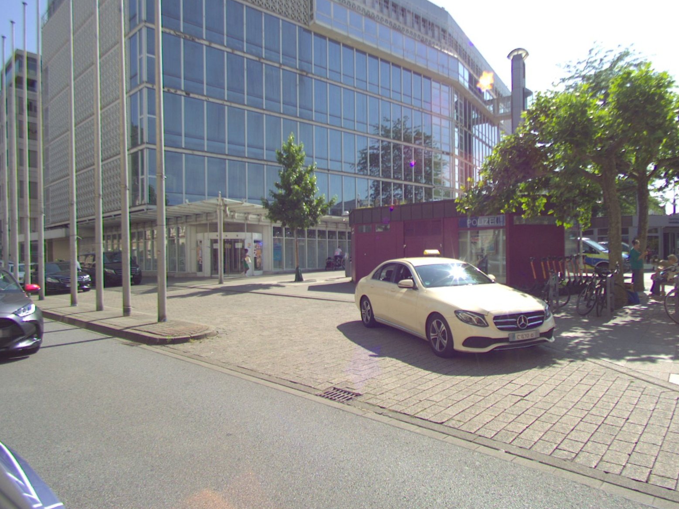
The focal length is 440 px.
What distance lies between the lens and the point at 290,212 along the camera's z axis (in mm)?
21416

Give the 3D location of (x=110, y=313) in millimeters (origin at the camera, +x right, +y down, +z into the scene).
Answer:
(-6309, 1580, 12403)

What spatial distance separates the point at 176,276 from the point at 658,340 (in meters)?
27.9

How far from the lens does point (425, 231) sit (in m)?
17.0

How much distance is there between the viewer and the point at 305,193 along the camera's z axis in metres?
20.9

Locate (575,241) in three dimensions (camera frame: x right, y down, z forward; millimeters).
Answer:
(9190, -484, 16450)

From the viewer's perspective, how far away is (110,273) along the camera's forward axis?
77.4ft

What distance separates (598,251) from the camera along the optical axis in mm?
18983

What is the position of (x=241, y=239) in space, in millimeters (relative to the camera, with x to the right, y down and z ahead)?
(-6137, -906, 27911)

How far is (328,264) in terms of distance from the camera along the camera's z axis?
3354 centimetres

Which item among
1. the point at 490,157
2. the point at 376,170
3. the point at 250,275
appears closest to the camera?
the point at 490,157

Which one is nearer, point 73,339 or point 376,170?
point 73,339

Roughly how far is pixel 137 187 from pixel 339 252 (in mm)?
15314

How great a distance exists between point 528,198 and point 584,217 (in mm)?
2874

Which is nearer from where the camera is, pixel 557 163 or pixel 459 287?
pixel 459 287

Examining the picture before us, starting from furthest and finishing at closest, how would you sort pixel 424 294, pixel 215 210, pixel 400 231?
pixel 215 210
pixel 400 231
pixel 424 294

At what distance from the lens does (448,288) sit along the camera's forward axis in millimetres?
6916

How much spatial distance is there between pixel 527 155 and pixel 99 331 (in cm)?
1120

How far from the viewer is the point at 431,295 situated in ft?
22.5

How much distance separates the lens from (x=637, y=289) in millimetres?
10868

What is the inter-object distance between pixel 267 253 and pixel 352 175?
630 inches

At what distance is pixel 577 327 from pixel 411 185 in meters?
40.9

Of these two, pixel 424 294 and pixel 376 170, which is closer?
pixel 424 294
